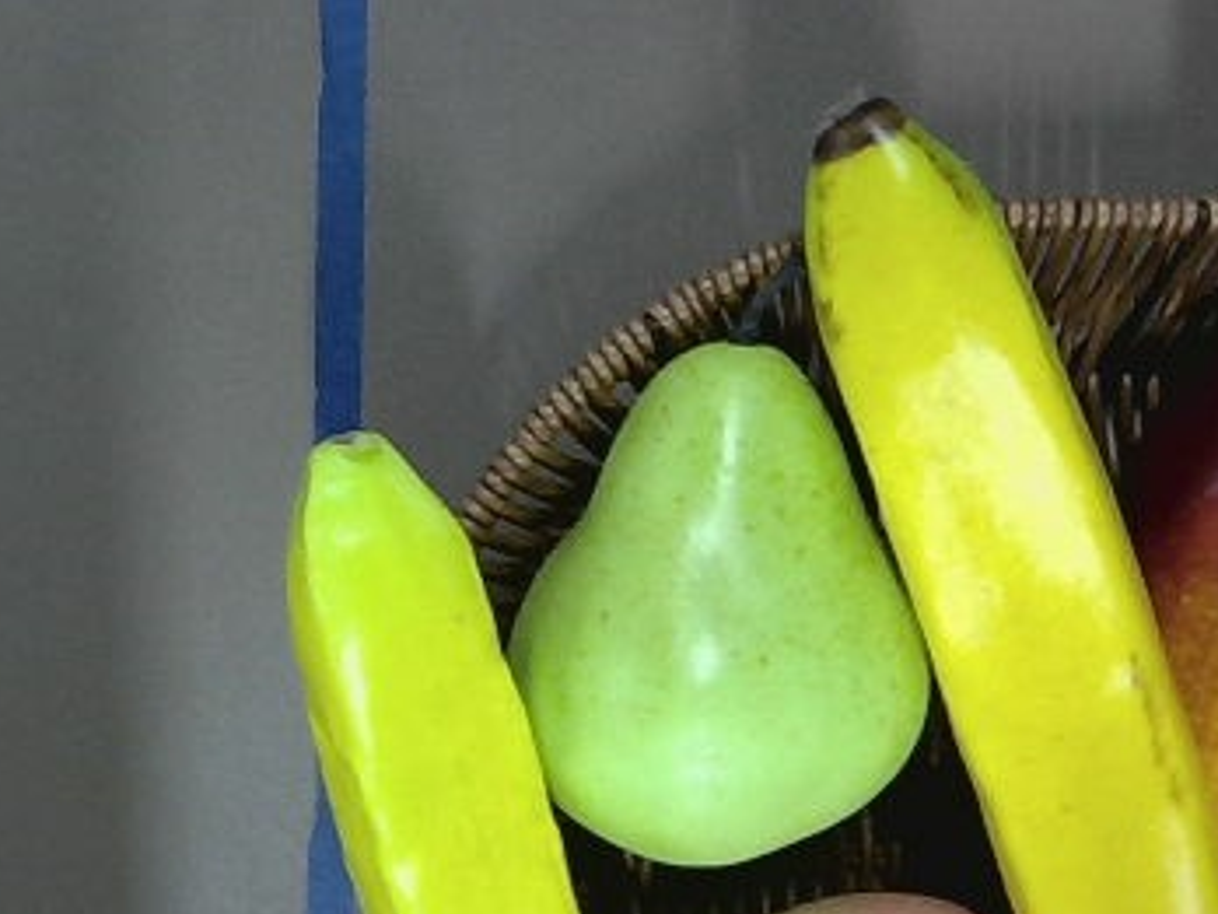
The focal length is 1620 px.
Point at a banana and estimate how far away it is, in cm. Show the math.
Position in the image: (1002, 520)
Edge pixels: (942, 696), (1154, 624)
Size in the image = sqrt((1154 - 942)**2 + (696 - 624)**2) = 224 px
Real size ~ 3.7 cm
Distance = focal length * real size / size in the image = 1620 * 3.7 / 224 = 26.8 cm
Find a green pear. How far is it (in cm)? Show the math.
Position in the image: (715, 642)
Edge pixels: (620, 432), (790, 843)
Size in the image = sqrt((790 - 620)**2 + (843 - 432)**2) = 445 px
Real size ~ 7.6 cm
Distance = focal length * real size / size in the image = 1620 * 7.6 / 445 = 27.7 cm
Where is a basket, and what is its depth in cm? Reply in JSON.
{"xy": [1135, 281], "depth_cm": 31.3}
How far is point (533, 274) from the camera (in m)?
0.341
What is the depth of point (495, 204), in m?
0.340
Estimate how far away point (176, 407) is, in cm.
34.2
